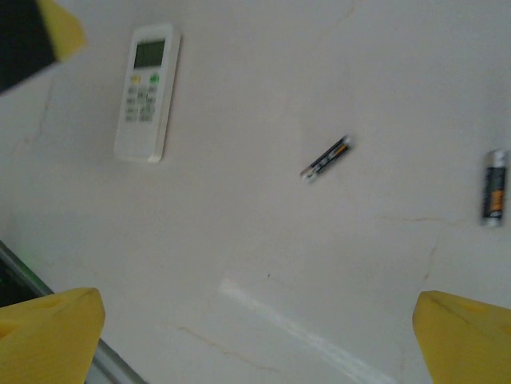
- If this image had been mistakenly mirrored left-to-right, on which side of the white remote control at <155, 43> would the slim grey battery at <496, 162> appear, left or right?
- left
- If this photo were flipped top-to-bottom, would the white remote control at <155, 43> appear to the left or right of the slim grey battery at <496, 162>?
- left
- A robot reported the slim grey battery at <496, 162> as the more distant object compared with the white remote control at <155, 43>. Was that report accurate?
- no
